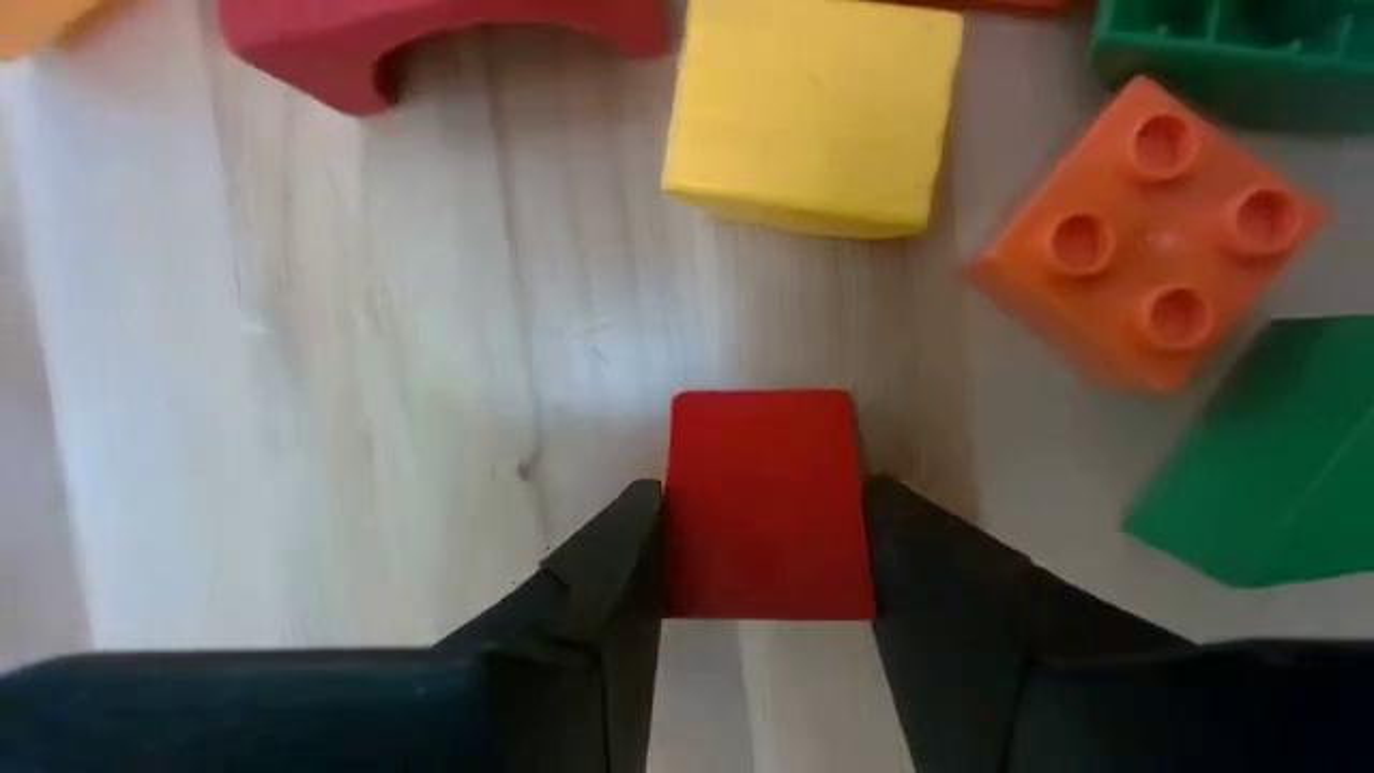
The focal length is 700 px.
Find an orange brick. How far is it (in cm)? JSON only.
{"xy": [1151, 239], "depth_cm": 9.3}
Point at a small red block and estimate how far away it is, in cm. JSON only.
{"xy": [765, 479], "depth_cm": 10.3}
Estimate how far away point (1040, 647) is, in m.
0.058
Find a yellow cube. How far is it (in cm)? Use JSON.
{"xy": [812, 76], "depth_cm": 9.6}
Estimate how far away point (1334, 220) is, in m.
0.108
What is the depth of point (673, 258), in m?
0.121
